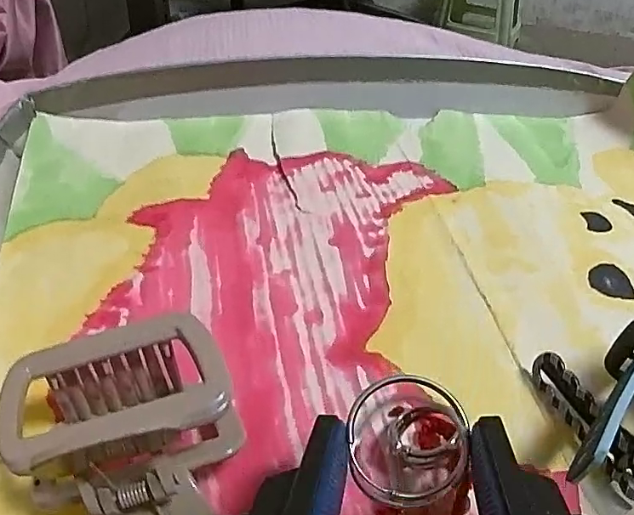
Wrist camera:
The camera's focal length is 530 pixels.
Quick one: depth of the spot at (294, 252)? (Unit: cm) Depth: 19.1 centimeters.
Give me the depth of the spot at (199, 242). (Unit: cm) It's 19.3 centimeters away.
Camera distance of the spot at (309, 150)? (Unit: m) 0.237 meters or so.
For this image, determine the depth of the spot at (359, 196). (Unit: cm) The depth is 21.5 centimeters.
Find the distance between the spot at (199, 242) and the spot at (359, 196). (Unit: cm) Around 6.8 centimeters.
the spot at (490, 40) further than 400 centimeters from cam No.
